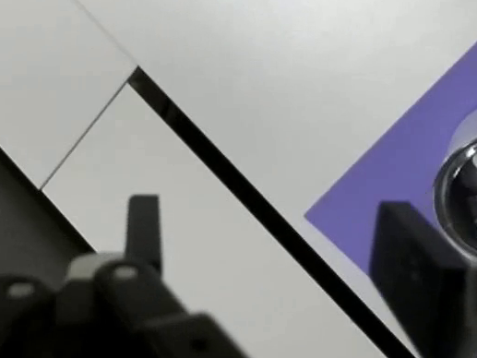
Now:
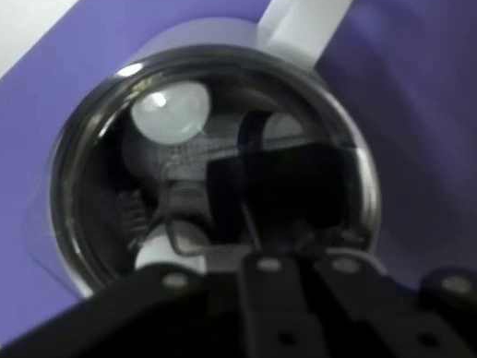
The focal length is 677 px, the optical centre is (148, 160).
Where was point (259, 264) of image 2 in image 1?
on the gripper
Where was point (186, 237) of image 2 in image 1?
out of view
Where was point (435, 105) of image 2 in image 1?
out of view
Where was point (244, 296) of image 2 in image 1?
on the gripper
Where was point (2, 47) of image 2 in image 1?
[382, 119]
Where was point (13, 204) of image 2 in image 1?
hidden
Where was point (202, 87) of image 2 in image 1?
out of view
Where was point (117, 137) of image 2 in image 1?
[465, 171]
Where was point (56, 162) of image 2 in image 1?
[436, 184]
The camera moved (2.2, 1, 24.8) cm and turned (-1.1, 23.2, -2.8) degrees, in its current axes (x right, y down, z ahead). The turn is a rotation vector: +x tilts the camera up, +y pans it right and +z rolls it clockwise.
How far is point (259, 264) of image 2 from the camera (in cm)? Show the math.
In image 1: it moves with the camera, so can't triangulate
Depth by eye ≈ 12.7 cm
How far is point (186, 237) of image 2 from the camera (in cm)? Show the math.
In image 1: out of view, so can't triangulate
Depth by eye ≈ 19.0 cm
